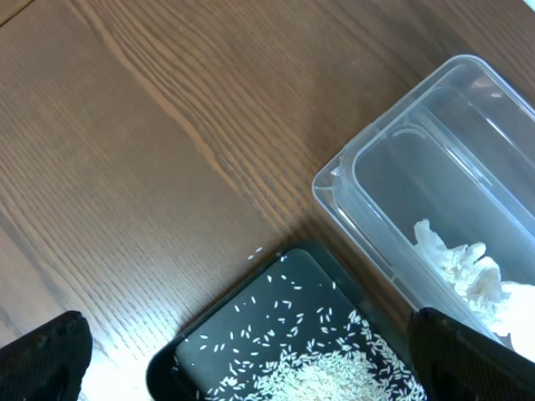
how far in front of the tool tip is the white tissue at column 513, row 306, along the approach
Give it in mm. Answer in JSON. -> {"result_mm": 159}
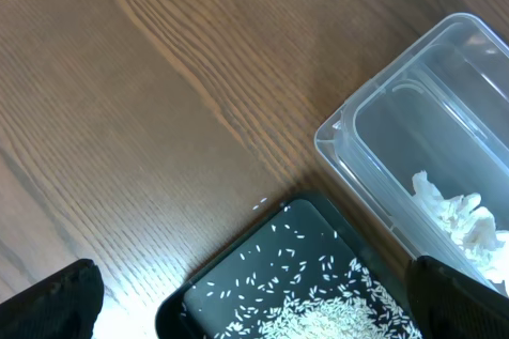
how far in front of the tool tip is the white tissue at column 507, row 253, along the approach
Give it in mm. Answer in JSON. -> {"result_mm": 159}
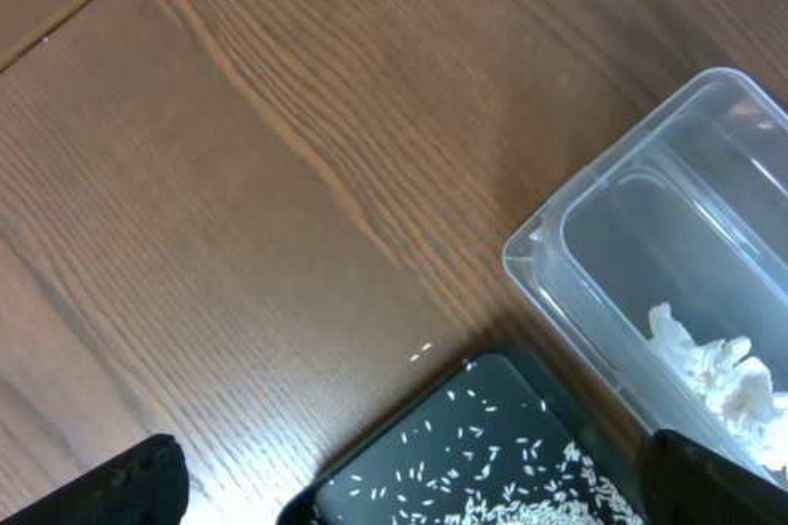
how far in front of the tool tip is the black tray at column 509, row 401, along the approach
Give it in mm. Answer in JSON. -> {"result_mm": 194}
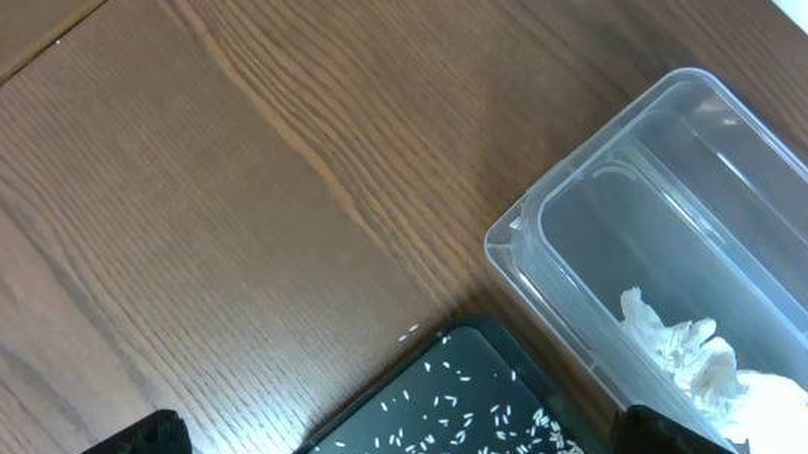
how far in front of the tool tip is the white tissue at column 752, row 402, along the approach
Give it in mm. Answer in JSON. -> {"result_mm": 159}
